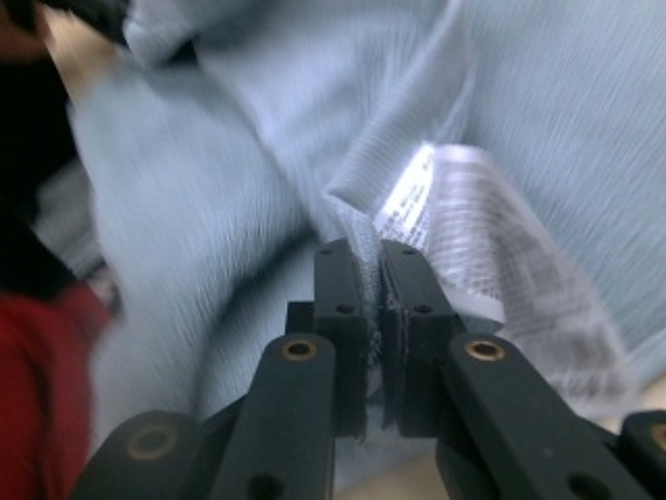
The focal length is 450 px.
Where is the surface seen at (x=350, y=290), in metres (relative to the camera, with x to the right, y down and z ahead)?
(0.003, 0.008, 0.086)

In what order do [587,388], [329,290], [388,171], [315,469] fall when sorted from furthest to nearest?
[388,171] → [587,388] → [329,290] → [315,469]

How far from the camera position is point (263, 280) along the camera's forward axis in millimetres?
160

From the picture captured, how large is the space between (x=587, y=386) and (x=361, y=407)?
6.5 centimetres

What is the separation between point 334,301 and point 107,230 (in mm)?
136

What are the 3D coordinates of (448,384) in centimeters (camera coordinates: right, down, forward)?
(1.8, 2.1, 7.3)

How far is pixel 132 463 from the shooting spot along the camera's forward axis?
0.168 feet

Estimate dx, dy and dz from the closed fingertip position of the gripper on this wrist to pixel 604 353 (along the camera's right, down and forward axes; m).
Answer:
(0.062, 0.020, 0.002)

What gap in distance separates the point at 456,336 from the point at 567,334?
0.200 feet

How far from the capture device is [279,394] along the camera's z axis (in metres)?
0.061

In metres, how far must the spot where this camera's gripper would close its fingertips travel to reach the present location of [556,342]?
0.056

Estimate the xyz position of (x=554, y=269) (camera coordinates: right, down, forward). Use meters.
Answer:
(0.062, 0.006, 0.127)

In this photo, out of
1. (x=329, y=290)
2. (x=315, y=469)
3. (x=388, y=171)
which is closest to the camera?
(x=315, y=469)

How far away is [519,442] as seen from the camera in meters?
0.054

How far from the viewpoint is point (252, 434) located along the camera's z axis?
53mm

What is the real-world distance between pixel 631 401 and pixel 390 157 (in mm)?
98

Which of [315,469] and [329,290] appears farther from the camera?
[329,290]

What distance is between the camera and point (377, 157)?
0.154m

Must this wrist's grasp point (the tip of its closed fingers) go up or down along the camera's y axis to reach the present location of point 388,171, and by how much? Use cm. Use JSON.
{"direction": "up", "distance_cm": 3.3}

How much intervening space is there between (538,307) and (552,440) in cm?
7.7

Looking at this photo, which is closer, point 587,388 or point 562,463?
point 562,463

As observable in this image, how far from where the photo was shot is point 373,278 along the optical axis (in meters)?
0.107

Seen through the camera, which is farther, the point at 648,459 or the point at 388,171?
the point at 388,171

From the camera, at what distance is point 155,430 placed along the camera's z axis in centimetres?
5.7

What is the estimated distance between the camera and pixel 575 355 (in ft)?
0.383

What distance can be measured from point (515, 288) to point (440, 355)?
5.6 cm

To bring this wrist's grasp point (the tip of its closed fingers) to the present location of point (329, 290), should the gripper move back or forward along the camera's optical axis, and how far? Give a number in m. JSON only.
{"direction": "back", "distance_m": 0.027}
